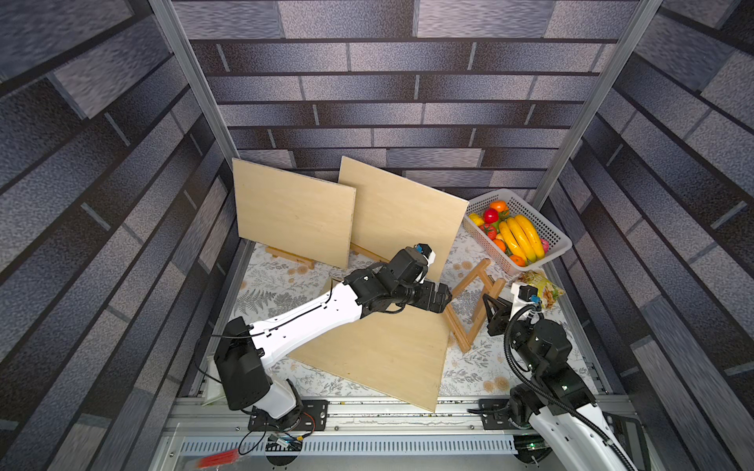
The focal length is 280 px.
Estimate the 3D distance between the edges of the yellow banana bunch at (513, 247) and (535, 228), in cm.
9.8
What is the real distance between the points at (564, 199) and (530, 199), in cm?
16.1
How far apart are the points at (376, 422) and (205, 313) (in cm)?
62.0
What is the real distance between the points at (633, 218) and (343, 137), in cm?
89.9
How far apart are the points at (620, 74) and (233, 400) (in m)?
1.211
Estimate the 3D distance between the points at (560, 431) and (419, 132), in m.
0.911
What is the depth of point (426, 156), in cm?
107.2
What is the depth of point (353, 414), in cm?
77.2
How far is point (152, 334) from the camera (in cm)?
69.5
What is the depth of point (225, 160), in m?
1.027
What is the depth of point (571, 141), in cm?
98.1
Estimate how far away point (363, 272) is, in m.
0.549
